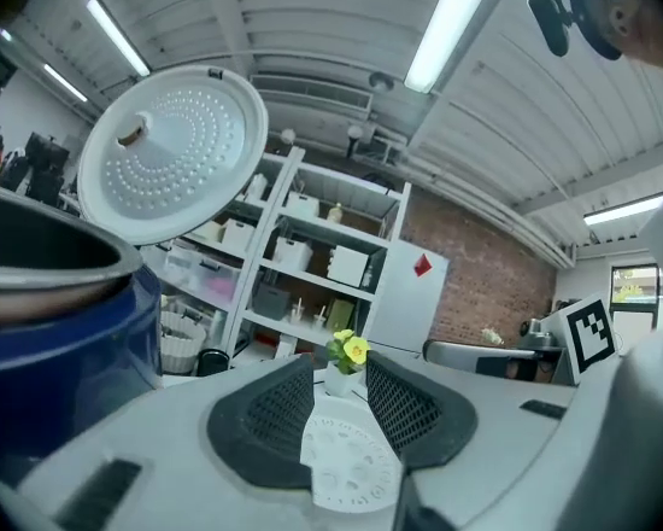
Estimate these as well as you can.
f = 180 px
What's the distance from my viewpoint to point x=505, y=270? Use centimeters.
around 203.3 cm

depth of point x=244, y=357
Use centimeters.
around 135.5 cm

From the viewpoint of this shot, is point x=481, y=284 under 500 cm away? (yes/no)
yes

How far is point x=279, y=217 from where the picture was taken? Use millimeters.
around 1405 mm

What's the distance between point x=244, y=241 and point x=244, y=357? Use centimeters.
around 95.6 cm

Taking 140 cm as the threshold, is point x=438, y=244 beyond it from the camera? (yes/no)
yes

